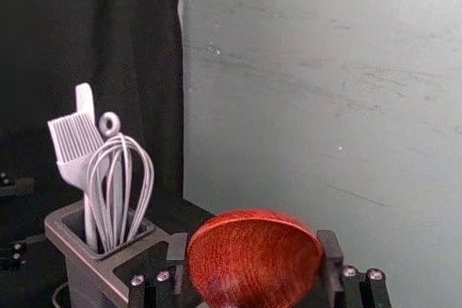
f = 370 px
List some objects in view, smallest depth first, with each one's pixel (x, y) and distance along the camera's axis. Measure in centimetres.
white whisk: [109, 169]; 28.6 cm
white spatula: [84, 96]; 29.3 cm

